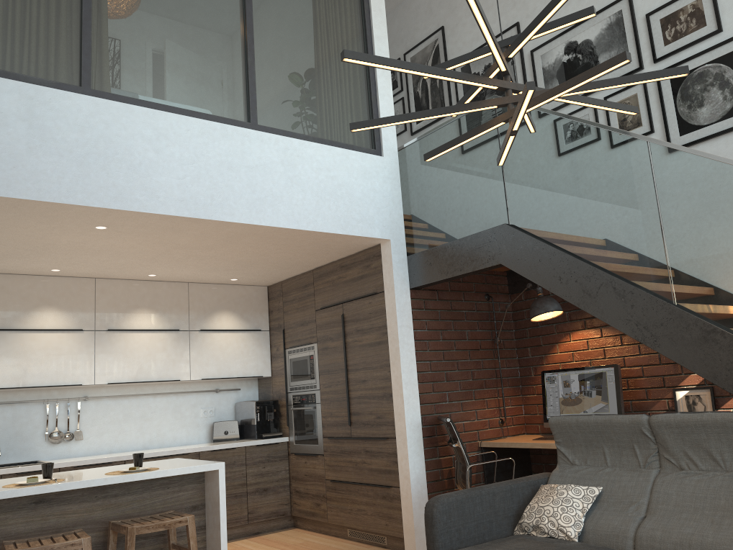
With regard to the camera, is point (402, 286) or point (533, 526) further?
point (402, 286)

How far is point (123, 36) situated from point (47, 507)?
9.54 ft

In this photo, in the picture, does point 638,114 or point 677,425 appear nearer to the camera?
point 677,425

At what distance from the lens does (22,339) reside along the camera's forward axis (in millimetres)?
5276

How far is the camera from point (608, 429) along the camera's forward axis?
351cm

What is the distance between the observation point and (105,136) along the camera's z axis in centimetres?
390

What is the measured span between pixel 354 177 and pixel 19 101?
234 centimetres

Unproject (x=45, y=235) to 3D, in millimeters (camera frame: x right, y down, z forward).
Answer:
(-2157, -264, 4293)

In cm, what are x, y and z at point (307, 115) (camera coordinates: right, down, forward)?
(-46, -123, 491)

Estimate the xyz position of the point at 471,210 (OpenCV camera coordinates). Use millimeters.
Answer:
(769, -473, 4687)

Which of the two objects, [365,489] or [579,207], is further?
[365,489]

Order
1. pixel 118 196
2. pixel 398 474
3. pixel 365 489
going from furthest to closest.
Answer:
pixel 365 489 → pixel 398 474 → pixel 118 196

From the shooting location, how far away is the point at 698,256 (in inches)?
132

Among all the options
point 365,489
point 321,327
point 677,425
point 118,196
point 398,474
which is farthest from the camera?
point 321,327

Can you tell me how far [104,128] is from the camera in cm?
390

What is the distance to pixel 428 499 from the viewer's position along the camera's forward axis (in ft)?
15.8

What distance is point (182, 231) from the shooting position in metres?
4.44

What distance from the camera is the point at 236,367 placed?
20.8 feet

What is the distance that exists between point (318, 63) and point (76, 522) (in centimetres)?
364

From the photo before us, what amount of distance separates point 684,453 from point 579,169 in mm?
1750

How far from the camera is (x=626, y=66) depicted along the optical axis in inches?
197

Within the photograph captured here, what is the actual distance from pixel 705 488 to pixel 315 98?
12.1ft

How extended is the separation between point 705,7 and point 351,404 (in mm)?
4023
